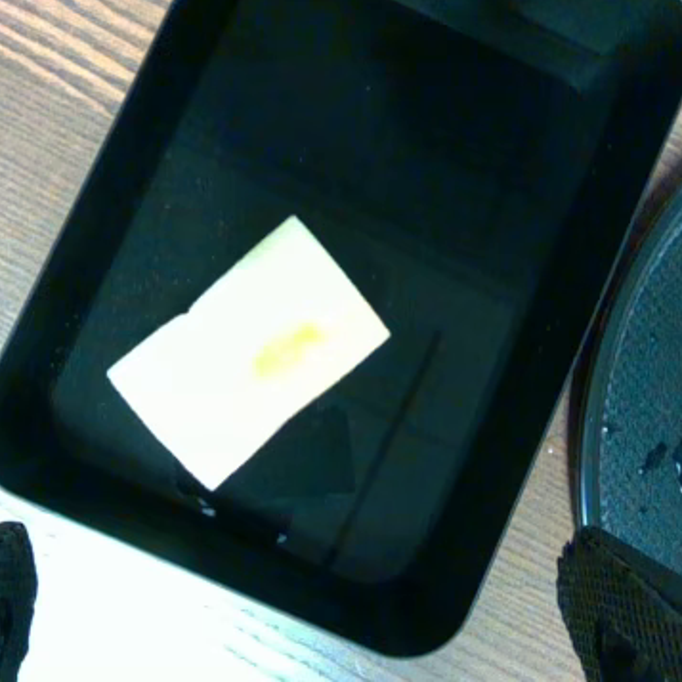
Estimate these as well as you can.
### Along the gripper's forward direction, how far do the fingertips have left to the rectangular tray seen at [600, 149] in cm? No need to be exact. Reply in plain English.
21 cm in the pointing direction.

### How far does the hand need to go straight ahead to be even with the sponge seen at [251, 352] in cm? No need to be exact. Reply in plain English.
It's 13 cm.

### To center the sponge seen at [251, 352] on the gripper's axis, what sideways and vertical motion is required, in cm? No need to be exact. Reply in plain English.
In the gripper's own frame, pointing the fingers straight at the sponge seen at [251, 352] calls for a shift of 2 cm left and 3 cm down.

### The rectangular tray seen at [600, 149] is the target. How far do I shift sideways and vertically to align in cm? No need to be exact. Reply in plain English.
Move the gripper 13 cm right and 3 cm up.

